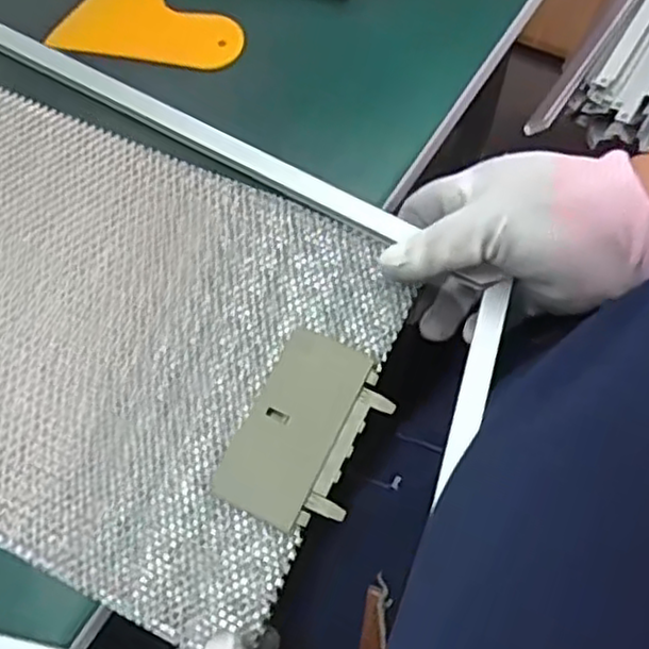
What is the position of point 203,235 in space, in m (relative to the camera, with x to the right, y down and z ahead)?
(-0.061, -0.045, 0.372)

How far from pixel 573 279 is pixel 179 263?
18.6 centimetres

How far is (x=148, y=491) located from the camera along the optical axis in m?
0.332

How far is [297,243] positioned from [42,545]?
181mm

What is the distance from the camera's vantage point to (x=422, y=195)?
364 mm

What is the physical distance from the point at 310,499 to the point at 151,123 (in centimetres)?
21.4

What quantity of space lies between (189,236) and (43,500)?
142mm

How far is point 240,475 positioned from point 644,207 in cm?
20.2

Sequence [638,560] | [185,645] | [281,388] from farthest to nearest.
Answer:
[281,388], [185,645], [638,560]

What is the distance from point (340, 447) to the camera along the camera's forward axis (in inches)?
12.97

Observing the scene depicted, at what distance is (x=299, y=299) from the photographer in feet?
1.186

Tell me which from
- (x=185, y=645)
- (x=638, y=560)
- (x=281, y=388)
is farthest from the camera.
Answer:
(x=281, y=388)

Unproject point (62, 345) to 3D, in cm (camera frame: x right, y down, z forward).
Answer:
(-12.6, 1.0, 35.4)

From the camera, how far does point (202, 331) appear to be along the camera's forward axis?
14.02 inches

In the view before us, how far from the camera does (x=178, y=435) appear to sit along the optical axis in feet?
1.115

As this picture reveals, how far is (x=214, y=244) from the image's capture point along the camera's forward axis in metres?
0.371

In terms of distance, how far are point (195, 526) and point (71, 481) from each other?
6.0 cm

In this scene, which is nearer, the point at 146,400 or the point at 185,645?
the point at 185,645

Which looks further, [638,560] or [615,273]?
[615,273]

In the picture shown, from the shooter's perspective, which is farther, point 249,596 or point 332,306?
point 332,306

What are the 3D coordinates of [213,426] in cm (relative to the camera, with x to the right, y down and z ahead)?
(-5.1, 4.7, 34.1)

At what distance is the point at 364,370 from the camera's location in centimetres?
34.1

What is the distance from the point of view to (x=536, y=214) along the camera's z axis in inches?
12.16
